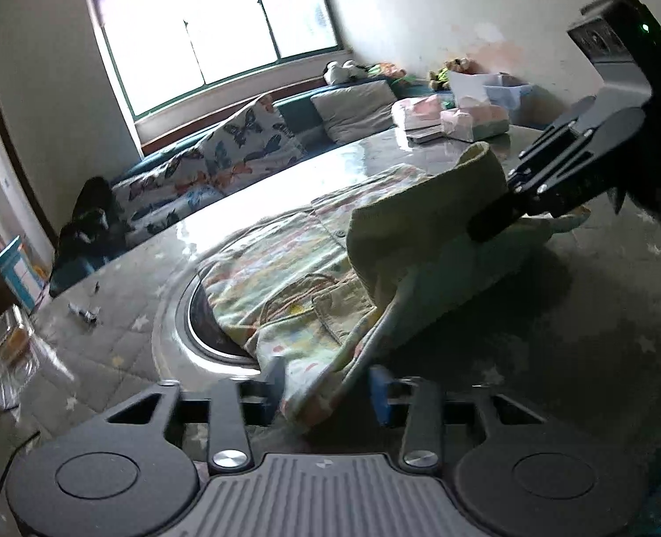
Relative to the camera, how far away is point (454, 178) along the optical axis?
0.178 m

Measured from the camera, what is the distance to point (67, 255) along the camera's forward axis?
1.105m

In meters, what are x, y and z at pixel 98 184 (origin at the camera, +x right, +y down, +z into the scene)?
(-1.314, -0.498, 1.472)

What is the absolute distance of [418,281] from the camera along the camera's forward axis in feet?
0.623

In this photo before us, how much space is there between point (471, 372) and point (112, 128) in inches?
86.29

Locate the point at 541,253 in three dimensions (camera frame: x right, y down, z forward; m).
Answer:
(0.195, -0.016, 0.257)

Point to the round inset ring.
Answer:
(183, 311)

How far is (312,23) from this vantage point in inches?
97.19

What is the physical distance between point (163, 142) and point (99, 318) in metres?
2.048

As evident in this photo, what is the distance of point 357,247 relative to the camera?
0.614 ft

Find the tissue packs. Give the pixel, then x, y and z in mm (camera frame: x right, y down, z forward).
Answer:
(452,119), at (231, -286, 547)

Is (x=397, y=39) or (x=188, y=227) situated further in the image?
(x=397, y=39)

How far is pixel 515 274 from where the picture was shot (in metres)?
0.245

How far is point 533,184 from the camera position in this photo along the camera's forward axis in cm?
15.9

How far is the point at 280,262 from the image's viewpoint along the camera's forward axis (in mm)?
361

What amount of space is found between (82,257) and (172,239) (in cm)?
101.5

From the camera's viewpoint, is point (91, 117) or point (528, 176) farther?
point (91, 117)

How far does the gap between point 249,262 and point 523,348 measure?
0.300 m

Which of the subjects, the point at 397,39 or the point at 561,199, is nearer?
the point at 561,199
